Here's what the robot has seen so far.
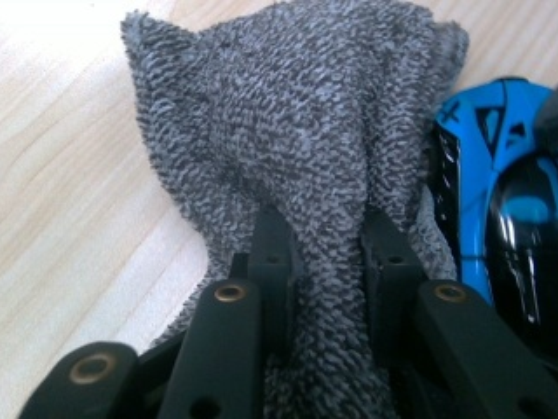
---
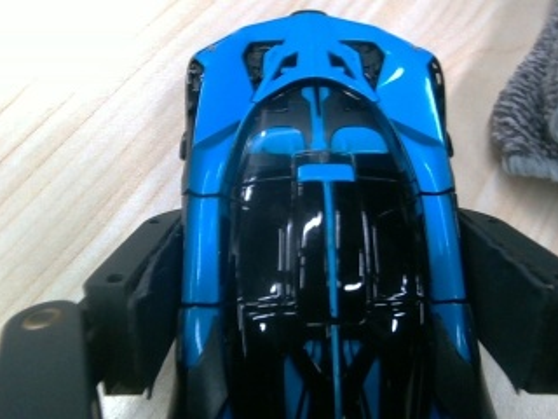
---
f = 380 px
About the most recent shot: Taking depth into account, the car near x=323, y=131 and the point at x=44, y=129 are 9.2 cm apart.
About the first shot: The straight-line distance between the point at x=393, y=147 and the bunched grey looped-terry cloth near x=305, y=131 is 2.3 cm.
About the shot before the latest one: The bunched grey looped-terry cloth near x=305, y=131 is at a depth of 8.5 cm.
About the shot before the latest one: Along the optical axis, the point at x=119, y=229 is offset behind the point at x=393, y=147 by 3.3 cm.
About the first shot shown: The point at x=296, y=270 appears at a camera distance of 8.3 cm.
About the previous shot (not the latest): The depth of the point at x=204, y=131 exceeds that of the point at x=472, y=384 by 4.9 cm.
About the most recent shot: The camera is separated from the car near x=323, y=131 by 8.3 cm.
